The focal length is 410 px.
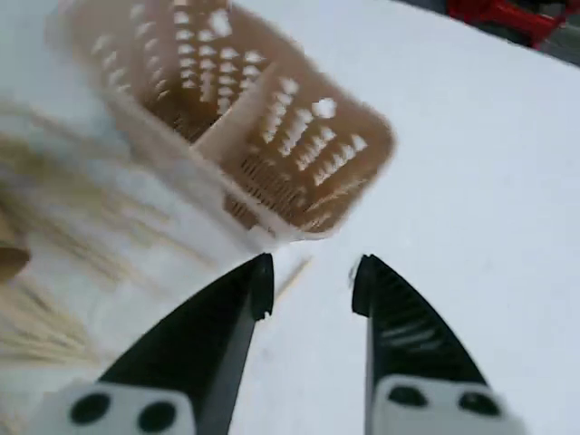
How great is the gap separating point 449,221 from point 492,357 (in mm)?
122

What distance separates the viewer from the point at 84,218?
307 millimetres

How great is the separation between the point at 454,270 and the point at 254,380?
0.634ft

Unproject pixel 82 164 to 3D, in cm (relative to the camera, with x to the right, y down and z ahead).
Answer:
(-16.5, -4.1, 31.4)

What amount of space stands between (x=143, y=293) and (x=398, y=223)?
215 millimetres

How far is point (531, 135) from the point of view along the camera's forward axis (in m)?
0.399

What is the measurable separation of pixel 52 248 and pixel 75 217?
2.7 cm

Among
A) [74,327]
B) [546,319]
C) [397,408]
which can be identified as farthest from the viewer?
[546,319]

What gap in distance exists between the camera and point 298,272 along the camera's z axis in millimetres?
332

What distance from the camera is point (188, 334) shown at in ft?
0.321

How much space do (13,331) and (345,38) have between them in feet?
1.170

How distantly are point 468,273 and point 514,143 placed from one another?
0.136m

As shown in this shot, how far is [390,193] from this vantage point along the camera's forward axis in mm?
360

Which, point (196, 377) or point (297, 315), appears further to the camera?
point (297, 315)

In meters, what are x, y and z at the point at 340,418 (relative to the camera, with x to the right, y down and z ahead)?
(0.033, 0.157, 0.321)

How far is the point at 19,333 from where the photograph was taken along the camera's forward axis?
0.937 ft

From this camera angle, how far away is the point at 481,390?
0.079m

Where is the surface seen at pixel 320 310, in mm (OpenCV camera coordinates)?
(18, 75, 331)

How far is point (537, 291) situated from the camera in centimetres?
37.2

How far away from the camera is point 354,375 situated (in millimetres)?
328

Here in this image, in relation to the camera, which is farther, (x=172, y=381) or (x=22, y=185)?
(x=22, y=185)

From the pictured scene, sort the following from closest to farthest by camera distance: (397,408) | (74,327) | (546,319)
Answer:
(397,408) < (74,327) < (546,319)
